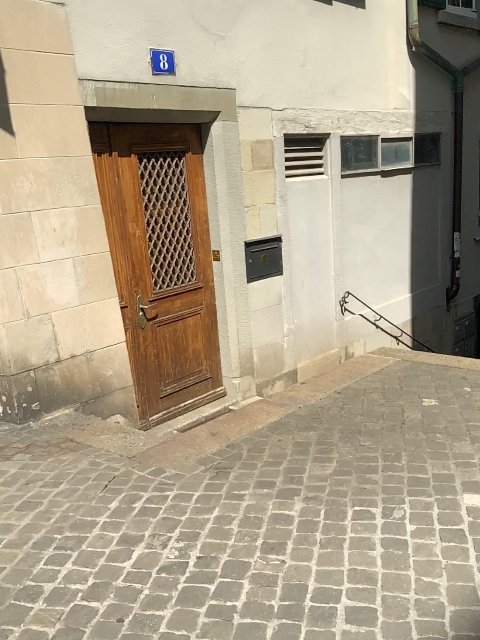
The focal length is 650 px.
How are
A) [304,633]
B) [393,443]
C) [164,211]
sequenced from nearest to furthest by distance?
1. [304,633]
2. [393,443]
3. [164,211]

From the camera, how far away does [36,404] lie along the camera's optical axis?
3.92 metres

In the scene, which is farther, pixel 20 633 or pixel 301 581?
pixel 301 581

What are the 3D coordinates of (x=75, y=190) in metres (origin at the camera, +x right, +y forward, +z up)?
(-1.02, 4.08, 0.81)

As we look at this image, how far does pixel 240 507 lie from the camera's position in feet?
8.71

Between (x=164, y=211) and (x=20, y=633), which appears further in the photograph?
(x=164, y=211)

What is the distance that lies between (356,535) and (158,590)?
749mm

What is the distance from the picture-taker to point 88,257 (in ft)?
13.6

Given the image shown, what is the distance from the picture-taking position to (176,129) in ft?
16.3

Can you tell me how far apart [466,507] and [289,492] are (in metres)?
0.72

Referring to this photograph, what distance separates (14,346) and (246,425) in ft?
4.70

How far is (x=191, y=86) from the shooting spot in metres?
4.75

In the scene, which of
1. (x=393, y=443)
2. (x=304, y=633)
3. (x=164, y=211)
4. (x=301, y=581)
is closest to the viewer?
(x=304, y=633)

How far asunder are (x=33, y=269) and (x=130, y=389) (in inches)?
40.8

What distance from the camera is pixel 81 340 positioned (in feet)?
13.5

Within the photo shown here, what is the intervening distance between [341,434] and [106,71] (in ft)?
9.04

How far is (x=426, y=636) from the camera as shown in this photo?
1891 millimetres

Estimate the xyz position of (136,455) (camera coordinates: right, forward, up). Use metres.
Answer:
(-0.52, 3.28, -0.68)

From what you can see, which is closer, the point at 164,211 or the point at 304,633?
the point at 304,633

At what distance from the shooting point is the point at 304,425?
3.58 metres

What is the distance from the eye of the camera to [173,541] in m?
2.44

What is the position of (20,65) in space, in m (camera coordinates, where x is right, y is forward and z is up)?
(-1.27, 3.80, 1.47)

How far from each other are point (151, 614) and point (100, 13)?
11.9 ft
